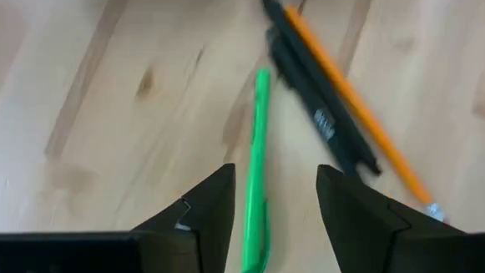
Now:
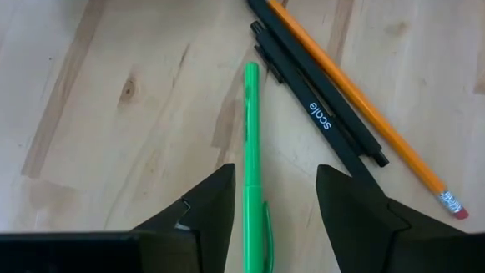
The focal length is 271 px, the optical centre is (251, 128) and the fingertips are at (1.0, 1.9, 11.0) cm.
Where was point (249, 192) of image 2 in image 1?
[251, 190]
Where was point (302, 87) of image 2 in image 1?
[309, 95]
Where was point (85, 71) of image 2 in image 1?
[105, 63]
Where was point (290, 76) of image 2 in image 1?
[299, 83]
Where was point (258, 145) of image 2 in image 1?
[263, 148]
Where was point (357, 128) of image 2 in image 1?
[356, 138]
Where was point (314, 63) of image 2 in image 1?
[322, 74]
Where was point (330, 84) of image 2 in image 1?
[335, 95]
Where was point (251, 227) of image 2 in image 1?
[251, 222]
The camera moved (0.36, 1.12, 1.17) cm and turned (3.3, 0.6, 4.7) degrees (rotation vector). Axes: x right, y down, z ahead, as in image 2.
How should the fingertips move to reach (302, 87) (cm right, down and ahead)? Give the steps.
Match in image 1: (309, 95)
Lens distortion: small
Without the rotation = (309, 95) rotated by (-3.3, -0.6, -4.7) degrees = (303, 106)
Disparity in y = 106 − 87 = 19 px
Pixels from centre = 106 − 128 = -22 px
Depth = (focal length × move down − pixels from centre × move ahead) ÷ disparity = (271 × 1.12 − (-22) × 1.17) ÷ 19 = (303.52 − (-25.74)) ÷ 19 = 329.26 ÷ 19 = 17.3 cm
Right of the camera = (x − centre x) × depth ÷ focal length = (302 − 251) × 17.3 ÷ 271 = 3.3 cm
Down from the camera = (y − centre y) × depth ÷ focal length = (87 − 128) × 17.3 ÷ 271 = -2.6 cm
Offset = (right, down, depth) − fingertips = (3.3, -2.6, 17.3) − (1.0, 1.9, 11.0) = (2.3, -4.5, 6.3) cm
Between the fingers? no
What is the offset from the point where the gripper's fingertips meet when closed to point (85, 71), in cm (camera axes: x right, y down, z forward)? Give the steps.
Match in image 1: (105, 63)
Lens distortion: small
Without the rotation = (105, 63) rotated by (-3.3, -0.6, -4.7) degrees = (99, 91)
Disparity in y = 91 − 71 = 20 px
Pixels from centre = 91 − 128 = -37 px
Depth = (focal length × move down − pixels from centre × move ahead) ÷ disparity = (271 × 1.12 − (-37) × 1.17) ÷ 20 = (303.52 − (-43.29)) ÷ 20 = 346.81 ÷ 20 = 17.3 cm
Right of the camera = (x − centre x) × depth ÷ focal length = (85 − 251) × 17.3 ÷ 271 = -10.6 cm
Down from the camera = (y − centre y) × depth ÷ focal length = (71 − 128) × 17.3 ÷ 271 = -3.6 cm
Offset = (right, down, depth) − fingertips = (-10.6, -3.6, 17.3) − (1.0, 1.9, 11.0) = (-11.6, -5.5, 6.3) cm
Between the fingers? no
